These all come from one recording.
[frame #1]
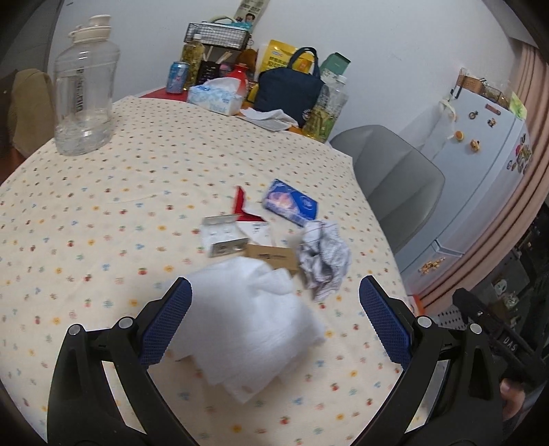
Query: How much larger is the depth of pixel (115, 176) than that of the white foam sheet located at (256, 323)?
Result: 8.6 cm
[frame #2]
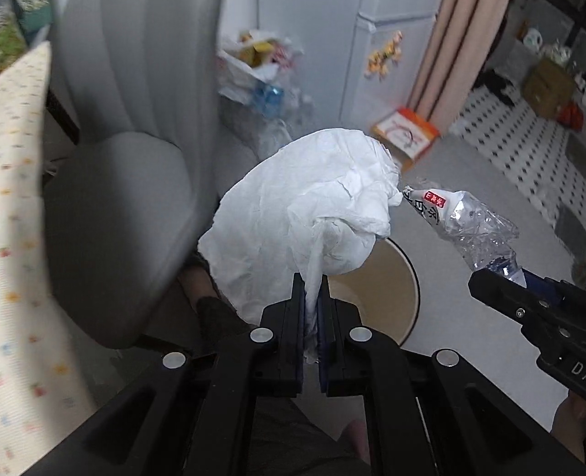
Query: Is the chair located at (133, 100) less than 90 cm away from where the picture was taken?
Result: yes
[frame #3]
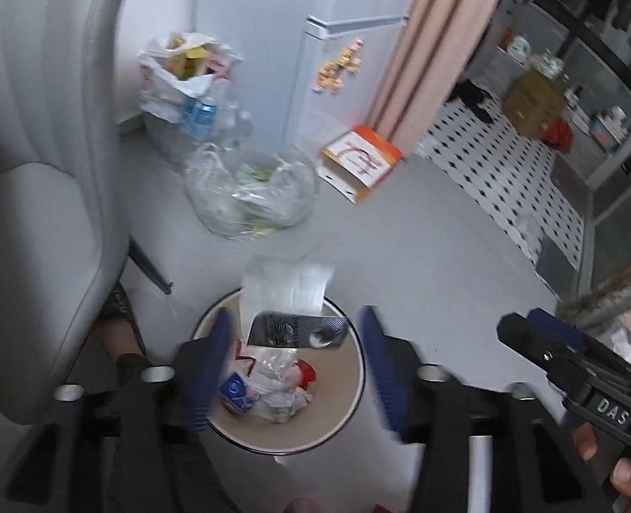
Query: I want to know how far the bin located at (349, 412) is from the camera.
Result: 39.7 cm
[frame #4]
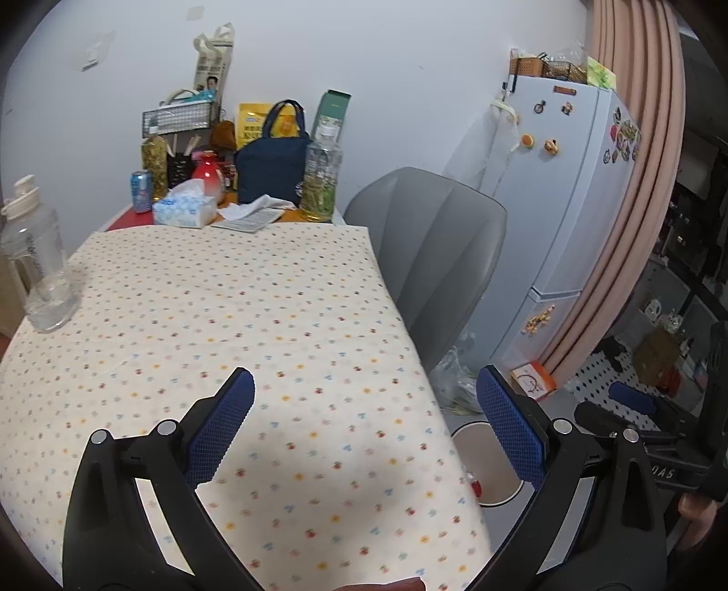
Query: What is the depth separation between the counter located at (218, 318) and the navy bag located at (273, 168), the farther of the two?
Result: 29.5 cm
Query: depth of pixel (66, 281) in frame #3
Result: 34.6 cm
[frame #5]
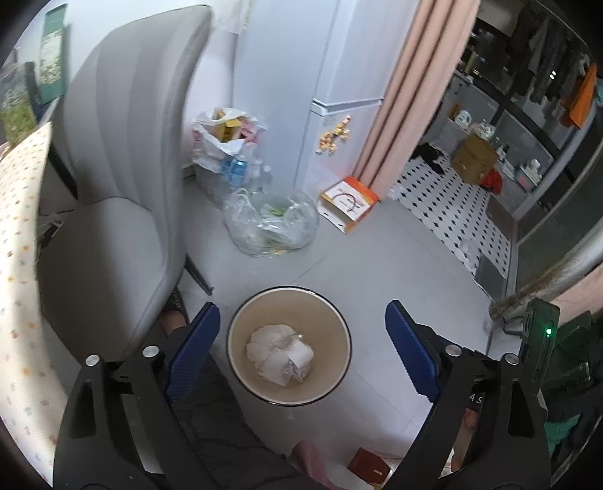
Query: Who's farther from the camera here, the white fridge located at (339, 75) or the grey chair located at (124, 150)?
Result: the white fridge
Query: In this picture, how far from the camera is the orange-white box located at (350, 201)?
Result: 111.5 cm
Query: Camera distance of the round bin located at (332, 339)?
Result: 49.1 cm
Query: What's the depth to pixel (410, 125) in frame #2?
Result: 104.7 cm
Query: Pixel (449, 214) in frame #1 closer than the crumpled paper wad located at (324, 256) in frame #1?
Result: no
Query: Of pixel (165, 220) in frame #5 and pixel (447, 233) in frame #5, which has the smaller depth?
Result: pixel (165, 220) in frame #5
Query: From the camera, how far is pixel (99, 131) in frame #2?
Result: 52.2 cm
